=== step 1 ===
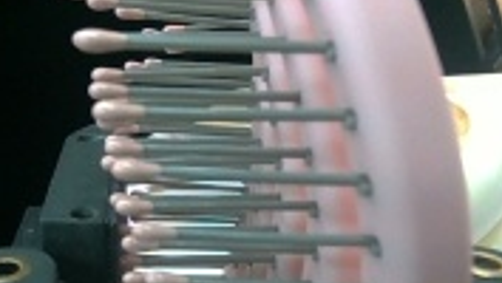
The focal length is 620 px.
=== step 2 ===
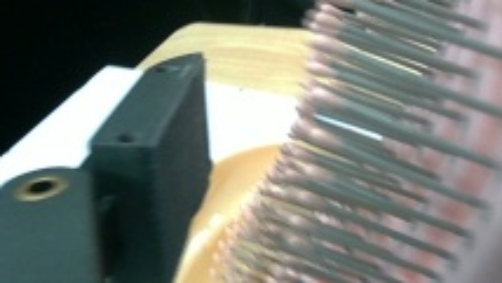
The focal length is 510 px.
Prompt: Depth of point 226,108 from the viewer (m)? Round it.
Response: 0.4 metres.

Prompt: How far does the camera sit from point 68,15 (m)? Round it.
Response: 1.1 metres.

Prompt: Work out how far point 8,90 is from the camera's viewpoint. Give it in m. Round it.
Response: 1.1 metres.

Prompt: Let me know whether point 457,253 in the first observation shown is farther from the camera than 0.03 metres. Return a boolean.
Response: True

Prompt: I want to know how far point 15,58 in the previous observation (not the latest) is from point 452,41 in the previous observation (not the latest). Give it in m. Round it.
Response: 1.1 metres.

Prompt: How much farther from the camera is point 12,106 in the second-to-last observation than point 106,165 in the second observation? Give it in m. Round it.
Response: 1.1 metres.

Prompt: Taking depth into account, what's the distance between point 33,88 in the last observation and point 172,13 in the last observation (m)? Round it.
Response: 0.4 metres.

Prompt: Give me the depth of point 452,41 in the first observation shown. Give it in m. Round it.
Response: 1.6 metres.

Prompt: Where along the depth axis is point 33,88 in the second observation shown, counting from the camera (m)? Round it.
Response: 1.1 metres.

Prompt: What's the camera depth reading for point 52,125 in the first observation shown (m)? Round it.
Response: 1.2 metres.

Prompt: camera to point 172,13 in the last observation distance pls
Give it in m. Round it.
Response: 1.3 metres.

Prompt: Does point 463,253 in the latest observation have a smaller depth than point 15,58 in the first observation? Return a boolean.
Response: True

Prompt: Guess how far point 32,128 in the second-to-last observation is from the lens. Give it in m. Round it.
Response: 1.2 metres.

